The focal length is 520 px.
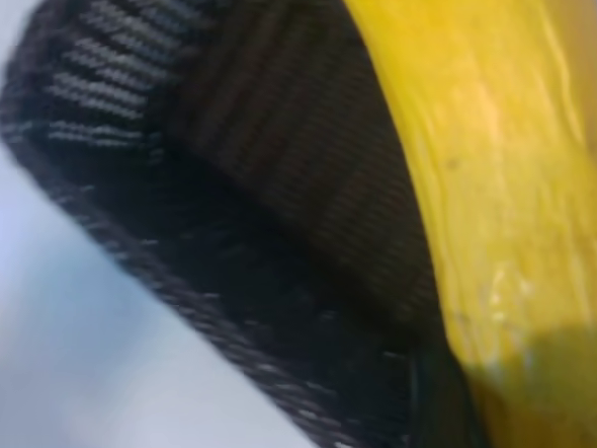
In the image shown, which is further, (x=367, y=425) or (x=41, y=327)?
(x=41, y=327)

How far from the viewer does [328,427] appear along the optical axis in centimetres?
22.0

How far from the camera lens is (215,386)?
1.036ft

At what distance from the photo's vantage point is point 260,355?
0.225 metres

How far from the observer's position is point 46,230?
1.222 ft

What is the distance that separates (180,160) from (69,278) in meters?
0.116

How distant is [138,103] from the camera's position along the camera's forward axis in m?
0.323

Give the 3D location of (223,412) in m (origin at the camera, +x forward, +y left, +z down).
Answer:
(0.312, 0.044, 0.111)

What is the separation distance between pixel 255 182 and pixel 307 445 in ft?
0.501

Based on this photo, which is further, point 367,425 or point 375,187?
point 375,187

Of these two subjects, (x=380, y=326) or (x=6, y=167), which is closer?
(x=380, y=326)

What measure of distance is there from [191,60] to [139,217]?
0.395ft

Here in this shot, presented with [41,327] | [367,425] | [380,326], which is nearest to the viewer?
[367,425]

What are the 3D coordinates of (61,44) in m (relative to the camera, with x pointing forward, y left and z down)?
(0.276, 0.124, -0.094)

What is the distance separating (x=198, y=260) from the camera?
0.256 meters

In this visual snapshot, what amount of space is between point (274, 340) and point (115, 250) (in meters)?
0.087

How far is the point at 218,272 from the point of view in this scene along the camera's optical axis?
0.256 metres

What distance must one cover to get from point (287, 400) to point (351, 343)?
5.2cm

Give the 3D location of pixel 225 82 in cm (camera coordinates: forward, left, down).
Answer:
(32.8, 4.6, -8.9)

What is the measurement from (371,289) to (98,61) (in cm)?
19.8

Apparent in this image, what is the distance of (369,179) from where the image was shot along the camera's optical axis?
0.295 meters

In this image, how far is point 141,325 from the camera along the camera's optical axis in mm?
338

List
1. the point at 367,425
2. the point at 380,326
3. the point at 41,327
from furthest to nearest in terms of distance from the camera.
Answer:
the point at 41,327 > the point at 380,326 > the point at 367,425
